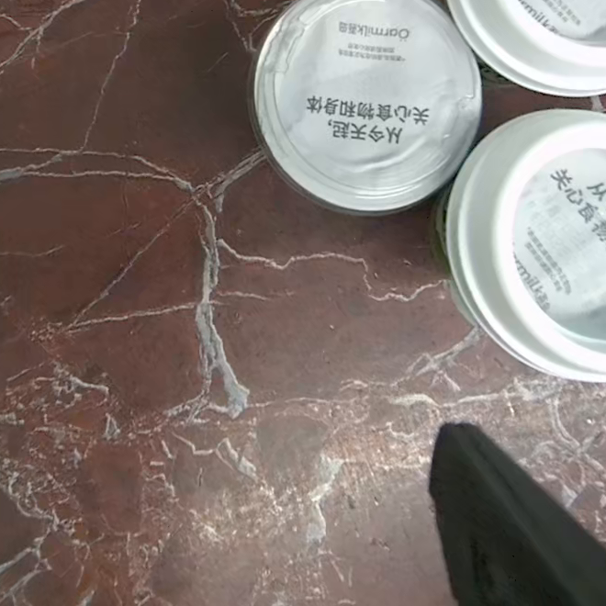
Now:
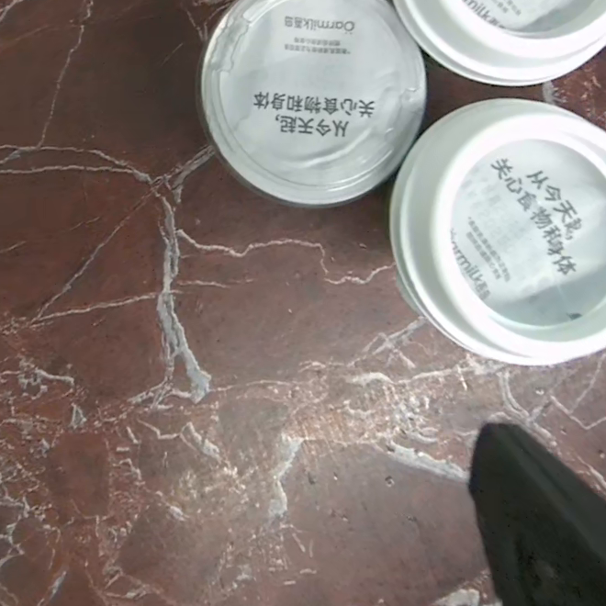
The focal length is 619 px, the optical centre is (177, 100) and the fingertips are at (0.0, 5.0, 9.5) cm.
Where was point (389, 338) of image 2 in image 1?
[434, 358]
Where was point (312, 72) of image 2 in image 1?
[366, 78]
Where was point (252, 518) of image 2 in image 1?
[288, 542]
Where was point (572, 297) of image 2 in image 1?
out of view
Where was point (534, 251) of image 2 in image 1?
[596, 264]
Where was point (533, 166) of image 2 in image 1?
[594, 177]
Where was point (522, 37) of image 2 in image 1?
[584, 45]
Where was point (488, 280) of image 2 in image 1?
[549, 292]
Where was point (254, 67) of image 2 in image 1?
[308, 71]
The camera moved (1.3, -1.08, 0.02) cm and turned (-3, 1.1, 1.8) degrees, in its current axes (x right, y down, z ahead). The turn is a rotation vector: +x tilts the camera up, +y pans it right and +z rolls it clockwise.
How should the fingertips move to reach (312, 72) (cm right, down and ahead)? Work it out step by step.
Match in image 1: (366, 78)
Lens distortion: small
Corrected for the turn = (366, 78) rotated by (3, -1.1, -1.8) degrees = (352, 40)
Parallax in x = 352 - 312 = 40 px
Pixels from centre = 352 - 177 = 175 px
Depth = (focal length * move right - pixels from centre * move ahead) / parallax = (619 * 1.3 - 175 * 0.02) / 40 = (804.7 - 3.5) / 40 = 801.2 / 40 = 20.0 cm
Right of the camera = (x - centre x) * depth / focal length = (312 - 177) * 20.0 / 619 = 4.4 cm
Down from the camera = (y - centre y) * depth / focal length = (72 - 100) * 20.0 / 619 = -0.9 cm
Offset = (right, down, depth) - fingertips = (4.4, -0.9, 20.0) - (0.0, 5.0, 9.5) = (4.4, -5.9, 10.5) cm
Between the fingers? no
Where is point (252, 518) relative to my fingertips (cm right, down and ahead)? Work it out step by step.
Match in image 1: (288, 542)
Lens distortion: small
Corrected for the turn = (288, 542) rotated by (3, -1.1, -1.8) degrees = (285, 490)
Parallax in x = 285 - 252 = 33 px
Pixels from centre = 285 - 177 = 108 px
Depth = (focal length * move right - pixels from centre * move ahead) / parallax = (619 * 1.3 - 108 * 0.02) / 33 = (804.7 - 2.16) / 33 = 802.54 / 33 = 24.3 cm
Right of the camera ~ 2.9 cm
Down from the camera ~ 15.4 cm
Offset = (right, down, depth) - fingertips = (2.9, 15.4, 24.3) - (0.0, 5.0, 9.5) = (2.9, 10.4, 14.8) cm
Between the fingers? no
